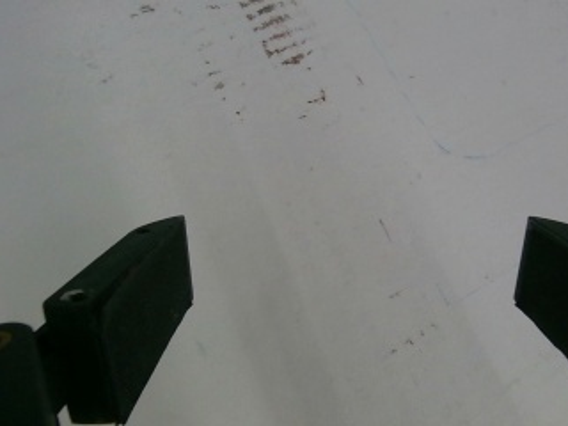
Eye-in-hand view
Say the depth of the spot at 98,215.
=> 22.1 cm
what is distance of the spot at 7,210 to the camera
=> 21.8 cm
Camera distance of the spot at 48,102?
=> 23.7 cm
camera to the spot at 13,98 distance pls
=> 23.6 cm
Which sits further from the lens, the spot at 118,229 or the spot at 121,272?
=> The spot at 118,229
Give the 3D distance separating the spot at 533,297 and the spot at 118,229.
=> 20.1 cm
